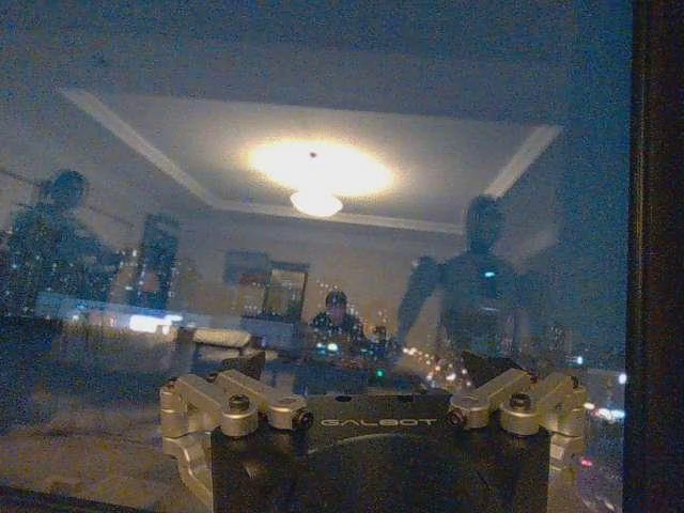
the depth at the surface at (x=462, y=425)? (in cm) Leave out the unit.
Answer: 11.8
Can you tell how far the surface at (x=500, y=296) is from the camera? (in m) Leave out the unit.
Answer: 0.412
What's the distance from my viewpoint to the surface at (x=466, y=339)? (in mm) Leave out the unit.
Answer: 410
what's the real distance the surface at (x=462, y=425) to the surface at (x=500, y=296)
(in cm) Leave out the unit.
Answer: 32.6
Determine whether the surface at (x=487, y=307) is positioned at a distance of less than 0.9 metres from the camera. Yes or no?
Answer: yes
